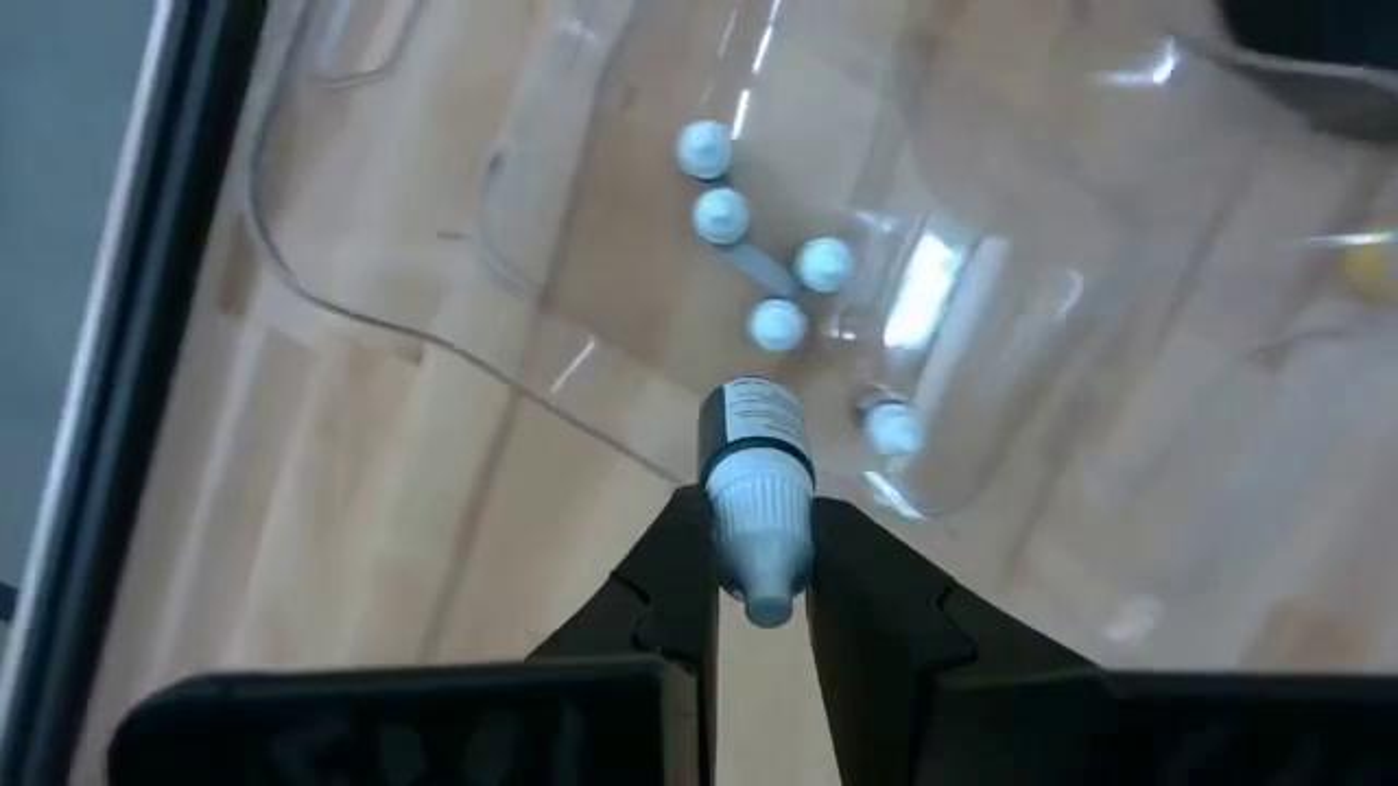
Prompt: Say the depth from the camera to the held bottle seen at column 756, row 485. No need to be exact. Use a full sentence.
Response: From the viewpoint of this photo, the held bottle seen at column 756, row 485 is 10 cm away.

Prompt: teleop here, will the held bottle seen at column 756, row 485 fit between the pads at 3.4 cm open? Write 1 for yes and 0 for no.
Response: 1

